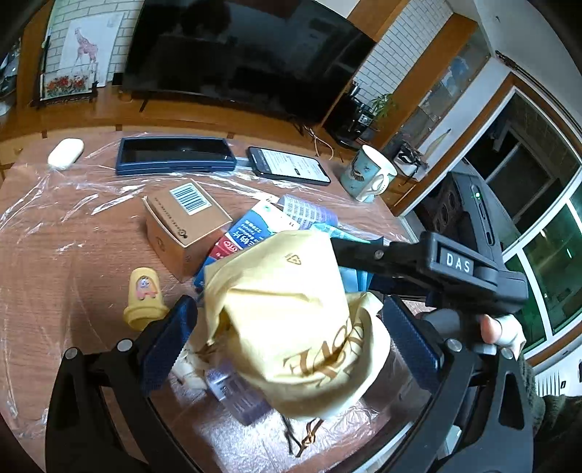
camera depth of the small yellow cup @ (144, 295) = 5 inches.
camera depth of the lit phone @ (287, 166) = 14 inches.
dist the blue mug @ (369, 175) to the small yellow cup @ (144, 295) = 15 inches.
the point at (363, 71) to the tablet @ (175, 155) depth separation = 47 inches.
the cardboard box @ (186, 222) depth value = 6 inches.
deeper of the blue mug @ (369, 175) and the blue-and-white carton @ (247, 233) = The blue mug.
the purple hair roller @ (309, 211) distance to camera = 10 inches.
